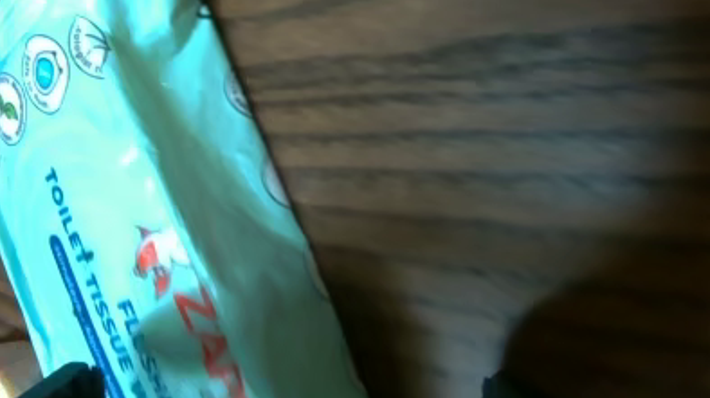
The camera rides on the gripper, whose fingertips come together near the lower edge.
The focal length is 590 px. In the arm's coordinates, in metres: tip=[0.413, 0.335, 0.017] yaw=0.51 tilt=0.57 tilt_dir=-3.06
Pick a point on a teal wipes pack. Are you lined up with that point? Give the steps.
Teal wipes pack: at (132, 199)
Where the gripper would land: (296, 396)
Offset right in the image ≈ -0.026 m
Offset up in the image ≈ 0.031 m
Image right, in the arm's axes = (cos(yaw), sin(yaw)) = (cos(0.51), sin(0.51)) = (0.873, 0.488)
Image up, in the arm's axes = (-sin(yaw), cos(yaw)) = (-0.488, 0.873)
Move = offset right × image right + offset up × image up = -0.026 × (0.873, 0.488) + 0.031 × (-0.488, 0.873) = (-0.038, 0.014) m
New position = tip + move = (0.413, 0.335) + (-0.038, 0.014) = (0.375, 0.349) m
Distance to move = √((-0.038)² + 0.014²) = 0.040 m
Lined up (within 0.02 m)? 0.040 ≥ 0.02, so no
